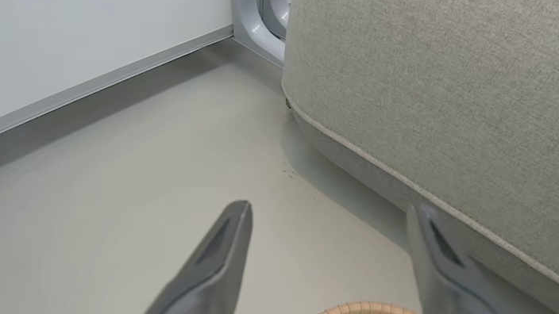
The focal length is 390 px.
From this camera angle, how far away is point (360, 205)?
0.46m

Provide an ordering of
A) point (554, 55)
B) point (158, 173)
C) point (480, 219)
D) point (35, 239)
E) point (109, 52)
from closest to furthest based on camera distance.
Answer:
point (554, 55) → point (480, 219) → point (35, 239) → point (158, 173) → point (109, 52)

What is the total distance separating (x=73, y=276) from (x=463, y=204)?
36.4cm

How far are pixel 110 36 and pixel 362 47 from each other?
13.46 inches

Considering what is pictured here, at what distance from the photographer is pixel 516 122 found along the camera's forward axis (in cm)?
28.3

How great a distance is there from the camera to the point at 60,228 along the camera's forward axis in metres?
0.41

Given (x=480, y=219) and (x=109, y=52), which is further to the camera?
(x=109, y=52)

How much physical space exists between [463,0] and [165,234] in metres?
0.34

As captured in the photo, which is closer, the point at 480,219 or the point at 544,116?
the point at 544,116

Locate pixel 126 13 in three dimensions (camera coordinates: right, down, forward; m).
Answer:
(-0.193, -0.180, 0.533)

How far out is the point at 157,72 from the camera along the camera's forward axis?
24.54 inches

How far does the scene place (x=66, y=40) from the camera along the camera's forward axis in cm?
49.5

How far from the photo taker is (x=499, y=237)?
32.8 centimetres

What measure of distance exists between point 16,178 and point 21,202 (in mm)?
38

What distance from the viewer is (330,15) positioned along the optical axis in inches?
14.60

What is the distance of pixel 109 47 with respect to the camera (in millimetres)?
539

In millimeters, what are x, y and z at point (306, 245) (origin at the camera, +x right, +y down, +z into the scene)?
(29, 96, 417)

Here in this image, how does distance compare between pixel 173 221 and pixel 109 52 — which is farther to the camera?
pixel 109 52

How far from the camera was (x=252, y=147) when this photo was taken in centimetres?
52.3

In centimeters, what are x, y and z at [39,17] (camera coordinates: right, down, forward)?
(-26.1, -15.2, 46.0)

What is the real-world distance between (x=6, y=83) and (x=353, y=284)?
44.4cm

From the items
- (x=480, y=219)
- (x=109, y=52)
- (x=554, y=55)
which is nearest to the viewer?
(x=554, y=55)

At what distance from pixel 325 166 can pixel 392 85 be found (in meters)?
0.18
